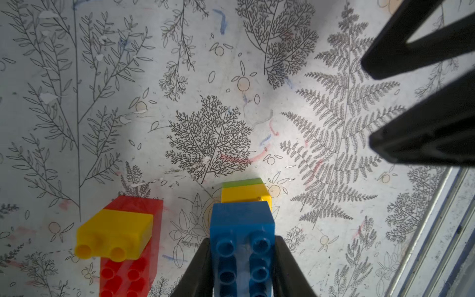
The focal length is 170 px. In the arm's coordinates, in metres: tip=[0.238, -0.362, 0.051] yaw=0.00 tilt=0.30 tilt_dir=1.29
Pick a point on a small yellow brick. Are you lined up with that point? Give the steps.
Small yellow brick: at (114, 235)
Going straight down, the gripper lands at: (240, 244)
Gap right in the image: about -0.067 m
Gap up in the image: about 0.008 m
Image right, in the arm's axes = (cos(yaw), sin(yaw)) = (cos(0.00), sin(0.00)) = (1.000, 0.000)
Image up, in the arm's axes = (-sin(yaw), cos(yaw)) = (0.000, 1.000)
Move = gap right * image right + gap up * image up = -0.067 * (1.000, 0.000) + 0.008 * (0.000, 1.000) = (-0.067, 0.008) m
Target = tip + move = (0.238, -0.362) + (-0.067, 0.008) = (0.171, -0.354) m
Distance to move = sqrt((-0.067)^2 + 0.008^2) = 0.067 m
Lined up (within 0.02 m)? 0.067 >= 0.02, so no
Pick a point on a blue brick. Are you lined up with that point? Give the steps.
Blue brick: at (241, 226)
Going straight down, the gripper lands at: (240, 244)
Gap right in the image: about 0.000 m
Gap up in the image: about 0.020 m
Image right, in the arm's axes = (cos(yaw), sin(yaw)) = (cos(0.00), sin(0.00)) = (1.000, 0.000)
Image up, in the arm's axes = (-sin(yaw), cos(yaw)) = (0.000, 1.000)
Move = gap right * image right + gap up * image up = 0.000 * (1.000, 0.000) + 0.020 * (0.000, 1.000) = (0.000, 0.020) m
Target = tip + move = (0.238, -0.362) + (0.000, 0.020) = (0.238, -0.342) m
Distance to move = sqrt(0.000^2 + 0.020^2) = 0.02000 m
Lined up (within 0.02 m)? 0.02000 >= 0.02, so no
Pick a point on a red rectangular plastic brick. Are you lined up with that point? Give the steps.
Red rectangular plastic brick: at (127, 277)
Going straight down, the gripper lands at: (240, 244)
Gap right in the image: about -0.075 m
Gap up in the image: about -0.033 m
Image right, in the arm's axes = (cos(yaw), sin(yaw)) = (cos(0.00), sin(0.00)) = (1.000, 0.000)
Image up, in the arm's axes = (-sin(yaw), cos(yaw)) = (0.000, 1.000)
Move = gap right * image right + gap up * image up = -0.075 * (1.000, 0.000) + (-0.033) * (0.000, 1.000) = (-0.075, -0.033) m
Target = tip + move = (0.238, -0.362) + (-0.075, -0.033) = (0.163, -0.395) m
Distance to move = sqrt((-0.075)^2 + (-0.033)^2) = 0.082 m
Lined up (within 0.02 m)? 0.082 >= 0.02, so no
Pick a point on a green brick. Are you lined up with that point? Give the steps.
Green brick: at (254, 181)
Going straight down, the gripper lands at: (240, 244)
Gap right in the image: about 0.015 m
Gap up in the image: about 0.021 m
Image right, in the arm's axes = (cos(yaw), sin(yaw)) = (cos(0.00), sin(0.00)) = (1.000, 0.000)
Image up, in the arm's axes = (-sin(yaw), cos(yaw)) = (0.000, 1.000)
Move = gap right * image right + gap up * image up = 0.015 * (1.000, 0.000) + 0.021 * (0.000, 1.000) = (0.015, 0.021) m
Target = tip + move = (0.238, -0.362) + (0.015, 0.021) = (0.253, -0.341) m
Distance to move = sqrt(0.015^2 + 0.021^2) = 0.026 m
Lined up (within 0.02 m)? 0.026 >= 0.02, so no
